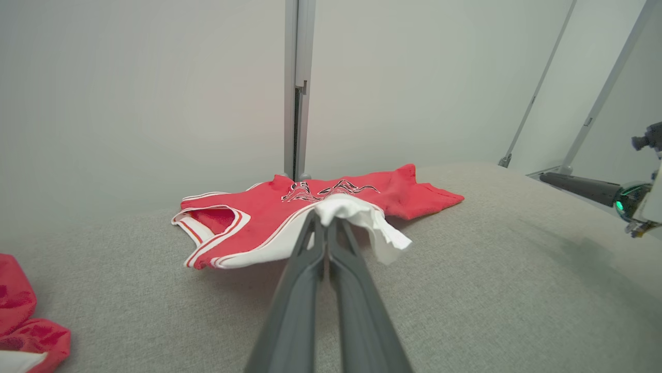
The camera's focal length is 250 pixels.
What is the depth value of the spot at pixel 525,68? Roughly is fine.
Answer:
92 centimeters or so.
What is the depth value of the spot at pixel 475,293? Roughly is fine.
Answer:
27 centimeters or so.
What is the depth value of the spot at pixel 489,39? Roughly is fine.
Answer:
79 centimeters or so.
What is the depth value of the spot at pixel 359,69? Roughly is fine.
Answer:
67 centimeters or so.
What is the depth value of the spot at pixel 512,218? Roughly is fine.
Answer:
42 centimeters or so.
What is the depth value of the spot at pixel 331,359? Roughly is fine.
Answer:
20 centimeters or so.
